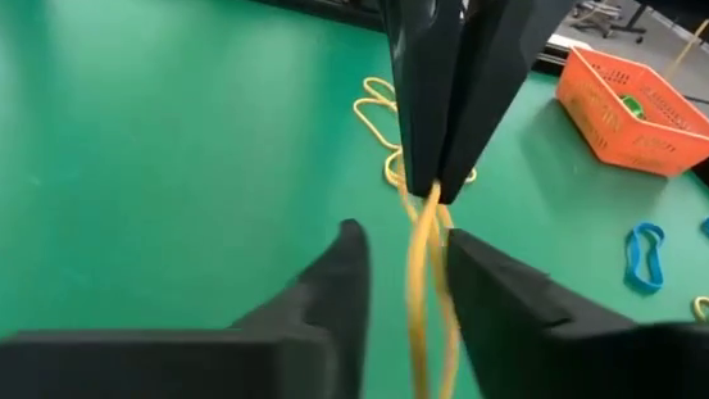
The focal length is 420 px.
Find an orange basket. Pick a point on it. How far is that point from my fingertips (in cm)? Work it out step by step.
Where the fingertips would meet: at (413, 242), depth ≈ 10.9 cm
Orange basket: at (662, 144), depth ≈ 37.4 cm
Forward = object depth - fingertip depth = 37.4 - 10.9 = 26.5 cm
Right of the fingertips ≈ 25.1 cm
Down from the fingertips ≈ -4.2 cm
Distance = sqrt(forward^2 + right^2 + down^2) = sqrt(26.5^2 + 25.1^2 + (-4.2)^2) = 36.7 cm
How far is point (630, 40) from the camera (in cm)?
407.2
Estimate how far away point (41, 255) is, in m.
0.182
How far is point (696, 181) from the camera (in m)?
0.432
